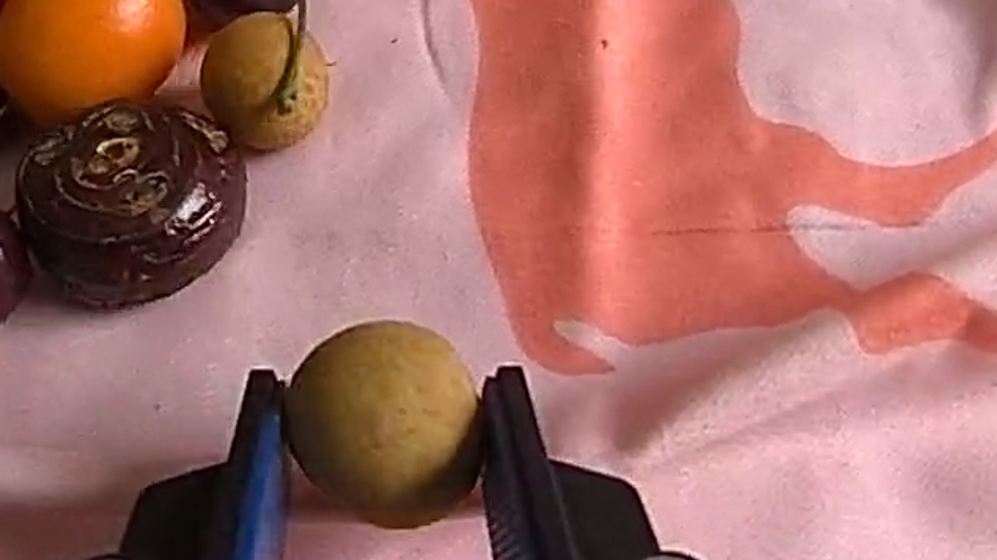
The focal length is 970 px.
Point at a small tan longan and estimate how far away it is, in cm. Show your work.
Pixel: (384, 419)
Opposite edges: (377, 321), (388, 529)
Size in pixels = √((388 - 377)² + (529 - 321)²) = 208 px
Physical size ≈ 2.6 cm
Depth = focal length × physical size / size in pixels = 970 × 2.6 / 208 = 12.1 cm
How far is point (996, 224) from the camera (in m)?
0.15
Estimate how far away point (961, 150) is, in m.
0.16
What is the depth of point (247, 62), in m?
0.17
